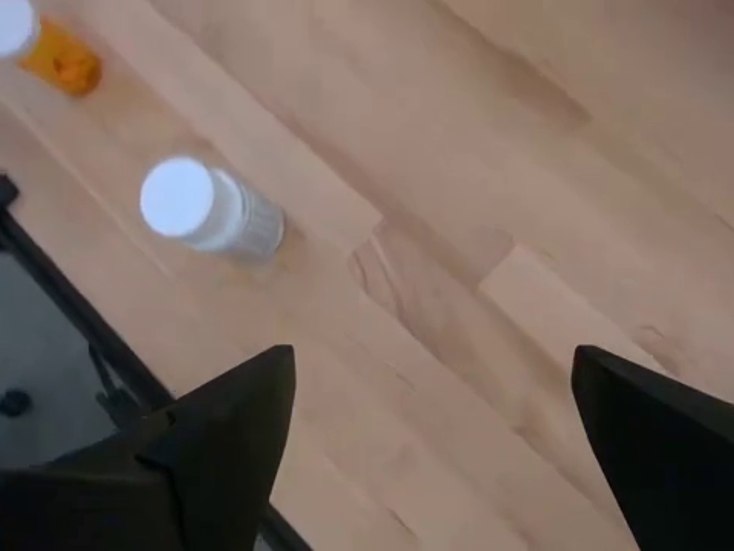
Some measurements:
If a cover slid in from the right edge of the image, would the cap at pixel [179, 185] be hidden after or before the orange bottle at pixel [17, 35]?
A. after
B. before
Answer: B
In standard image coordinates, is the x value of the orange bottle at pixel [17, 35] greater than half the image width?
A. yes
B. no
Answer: B
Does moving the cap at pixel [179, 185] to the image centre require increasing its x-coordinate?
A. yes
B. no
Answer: A
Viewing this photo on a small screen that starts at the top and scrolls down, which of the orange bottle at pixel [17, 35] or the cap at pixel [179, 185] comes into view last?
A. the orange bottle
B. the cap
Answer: B
